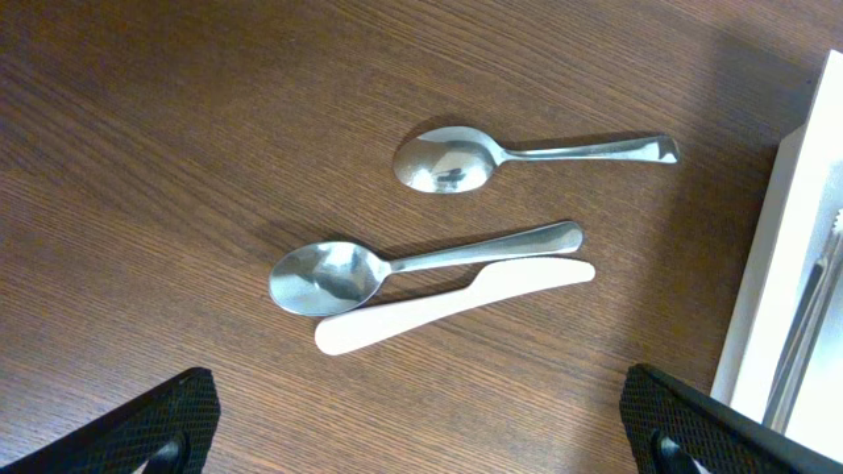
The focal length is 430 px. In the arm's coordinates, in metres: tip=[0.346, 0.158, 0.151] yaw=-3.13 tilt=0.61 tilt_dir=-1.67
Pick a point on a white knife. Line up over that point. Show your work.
White knife: at (358, 328)
Where the gripper would land: (399, 335)
Gap right in the picture: about -0.024 m
Gap up in the picture: about 0.004 m
Picture right, in the arm's axes = (cos(yaw), sin(yaw)) = (cos(-3.13), sin(-3.13)) = (-1.000, -0.012)
Picture up, in the arm's axes = (-sin(yaw), cos(yaw)) = (0.012, -1.000)
Move = gap right * picture right + gap up * picture up = -0.024 * (-1.000, -0.012) + 0.004 * (0.012, -1.000) = (0.024, -0.004) m
Goal = tip + move = (0.346, 0.158) + (0.024, -0.004) = (0.370, 0.154) m
Length of the move = sqrt(0.024^2 + (-0.004)^2) = 0.024 m
Lined up before the move (within 0.02 m)? 0.024 >= 0.02, so no
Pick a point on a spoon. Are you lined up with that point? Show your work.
Spoon: at (445, 163)
Where the gripper would land: (399, 335)
Gap right in the picture: about 0.026 m
Gap up in the picture: about 0.105 m
Picture right, in the arm's axes = (cos(yaw), sin(yaw)) = (cos(-3.13), sin(-3.13)) = (-1.000, -0.012)
Picture up, in the arm's axes = (-sin(yaw), cos(yaw)) = (0.012, -1.000)
Move = gap right * picture right + gap up * picture up = 0.026 * (-1.000, -0.012) + 0.105 * (0.012, -1.000) = (-0.025, -0.105) m
Goal = tip + move = (0.346, 0.158) + (-0.025, -0.105) = (0.321, 0.053) m
Length of the move = sqrt((-0.025)^2 + (-0.105)^2) = 0.108 m
Lined up (within 0.02 m)? 0.108 >= 0.02, so no
